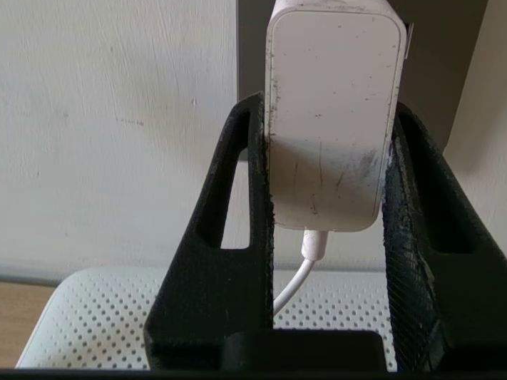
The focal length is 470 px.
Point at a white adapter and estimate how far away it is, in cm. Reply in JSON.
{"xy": [336, 41], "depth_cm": 9.9}
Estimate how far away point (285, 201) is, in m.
0.12
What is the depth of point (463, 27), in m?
0.17
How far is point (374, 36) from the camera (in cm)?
9.8
